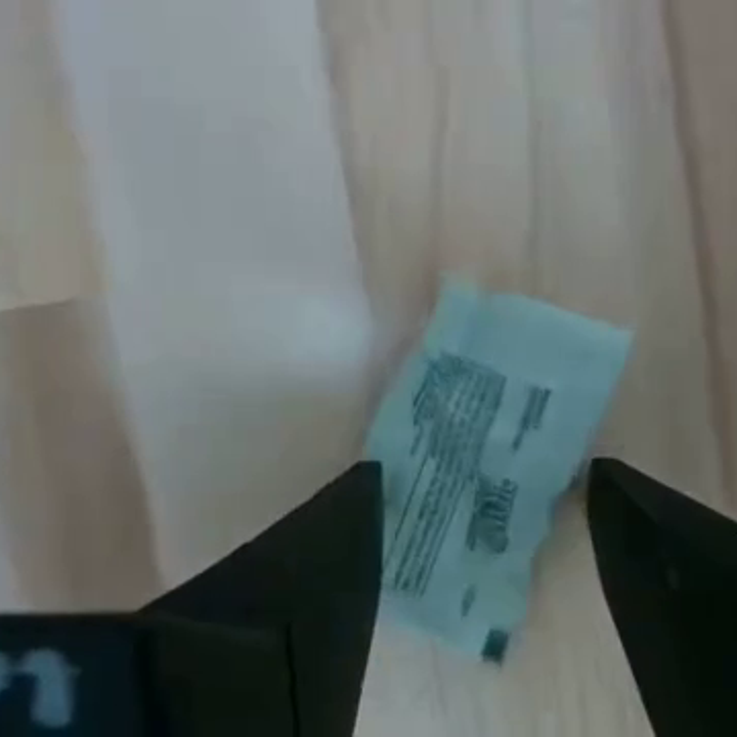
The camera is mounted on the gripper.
Question: L/R offset to the small light green paper sachet at pixel (488,482) from the tips? Use a full sentence.
Answer: The lateral shift required before the jaws line up with the small light green paper sachet at pixel (488,482) is 0.1cm left.

Question: Estimate depth: the small light green paper sachet at pixel (488,482). Use a full sentence.
Answer: Judging by eye, the small light green paper sachet at pixel (488,482) is 10.9cm from the camera.

